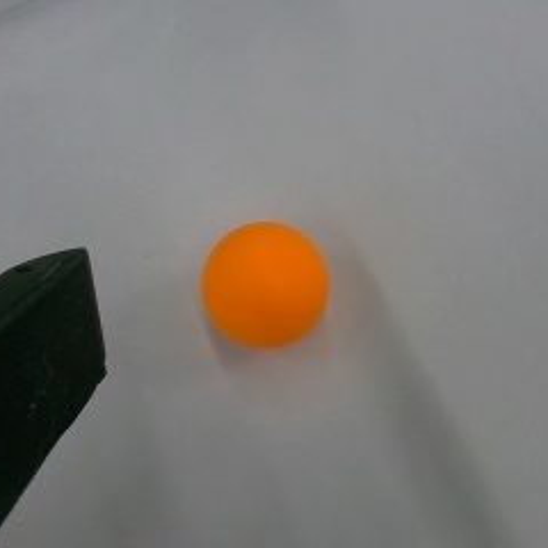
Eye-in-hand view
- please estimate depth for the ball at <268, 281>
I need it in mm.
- 142 millimeters.
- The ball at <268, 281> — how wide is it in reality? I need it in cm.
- 3.9 centimeters.
